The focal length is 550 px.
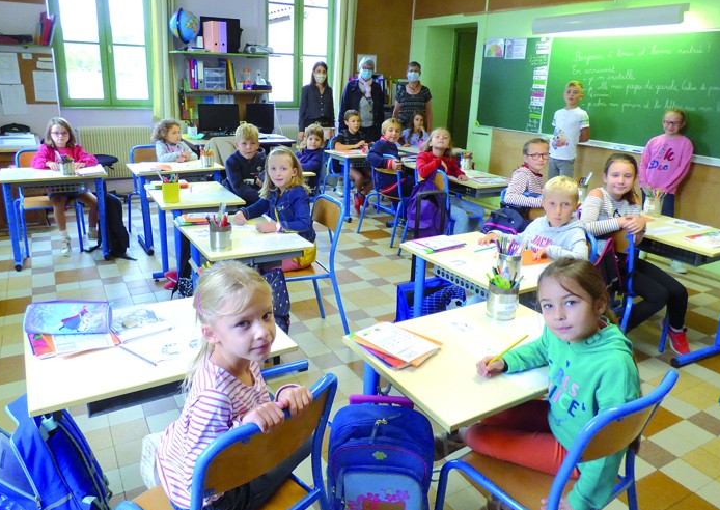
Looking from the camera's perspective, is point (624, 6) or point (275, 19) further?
point (275, 19)

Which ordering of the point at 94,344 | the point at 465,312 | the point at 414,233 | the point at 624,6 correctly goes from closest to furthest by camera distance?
the point at 94,344 → the point at 465,312 → the point at 414,233 → the point at 624,6

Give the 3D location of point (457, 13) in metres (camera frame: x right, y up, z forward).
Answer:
(1.29, 3.22, 7.34)

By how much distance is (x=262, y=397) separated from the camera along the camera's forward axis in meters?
1.42

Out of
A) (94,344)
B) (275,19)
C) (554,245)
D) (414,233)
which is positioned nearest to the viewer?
(94,344)

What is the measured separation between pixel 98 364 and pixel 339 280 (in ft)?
9.26

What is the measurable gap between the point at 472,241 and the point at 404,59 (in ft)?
20.1

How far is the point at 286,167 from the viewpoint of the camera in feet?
10.5

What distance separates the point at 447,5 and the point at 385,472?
7.29 m

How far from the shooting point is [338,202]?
3139mm

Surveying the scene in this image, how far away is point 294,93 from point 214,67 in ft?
4.27

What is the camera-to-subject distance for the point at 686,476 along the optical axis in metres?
2.27

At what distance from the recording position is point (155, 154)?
519 cm

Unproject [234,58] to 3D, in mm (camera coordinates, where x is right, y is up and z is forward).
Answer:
(-1659, 2610, 7309)

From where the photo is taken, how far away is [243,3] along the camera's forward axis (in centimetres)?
719

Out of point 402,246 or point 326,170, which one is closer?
point 402,246

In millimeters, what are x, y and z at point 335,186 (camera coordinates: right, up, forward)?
(-332, 941, 7505)

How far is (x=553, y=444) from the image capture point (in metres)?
1.58

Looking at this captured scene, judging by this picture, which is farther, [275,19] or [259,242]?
[275,19]

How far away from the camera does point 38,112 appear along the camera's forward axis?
5.83m

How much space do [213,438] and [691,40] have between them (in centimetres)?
526

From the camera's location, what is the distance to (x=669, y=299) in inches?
129

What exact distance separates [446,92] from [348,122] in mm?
2462
